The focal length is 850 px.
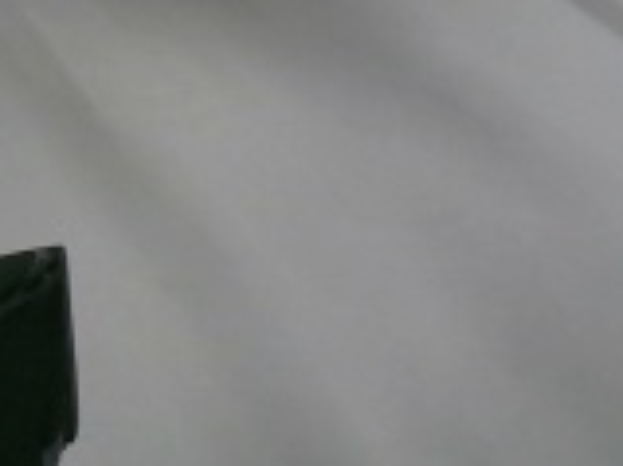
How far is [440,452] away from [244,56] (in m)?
0.117

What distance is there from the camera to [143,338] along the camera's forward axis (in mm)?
173

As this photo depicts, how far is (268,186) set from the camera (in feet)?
0.635

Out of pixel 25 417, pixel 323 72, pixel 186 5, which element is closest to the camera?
pixel 25 417

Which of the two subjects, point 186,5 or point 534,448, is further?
point 186,5

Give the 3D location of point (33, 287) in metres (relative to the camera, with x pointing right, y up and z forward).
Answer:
(-0.026, -0.005, 0.083)

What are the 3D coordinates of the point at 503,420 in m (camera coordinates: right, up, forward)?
(0.035, -0.034, 0.153)

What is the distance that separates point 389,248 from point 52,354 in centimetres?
10.3

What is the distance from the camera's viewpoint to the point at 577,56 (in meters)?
0.206

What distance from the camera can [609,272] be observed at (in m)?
0.168

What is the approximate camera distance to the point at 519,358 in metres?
0.160

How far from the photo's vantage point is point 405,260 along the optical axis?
0.176 meters

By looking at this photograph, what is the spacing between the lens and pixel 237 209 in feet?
0.625

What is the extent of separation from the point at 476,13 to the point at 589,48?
31 millimetres

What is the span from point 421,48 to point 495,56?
0.019 m

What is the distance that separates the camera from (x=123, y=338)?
17.4cm

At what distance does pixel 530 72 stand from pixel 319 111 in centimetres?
5.3

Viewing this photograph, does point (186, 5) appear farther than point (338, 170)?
Yes

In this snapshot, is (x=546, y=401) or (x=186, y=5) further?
(x=186, y=5)

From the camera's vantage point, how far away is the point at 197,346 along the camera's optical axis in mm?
171

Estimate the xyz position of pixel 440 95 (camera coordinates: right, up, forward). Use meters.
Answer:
(0.031, 0.033, 0.204)

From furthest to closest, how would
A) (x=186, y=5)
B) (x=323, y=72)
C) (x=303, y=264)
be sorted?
(x=186, y=5)
(x=323, y=72)
(x=303, y=264)

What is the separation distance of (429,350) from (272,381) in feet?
0.100
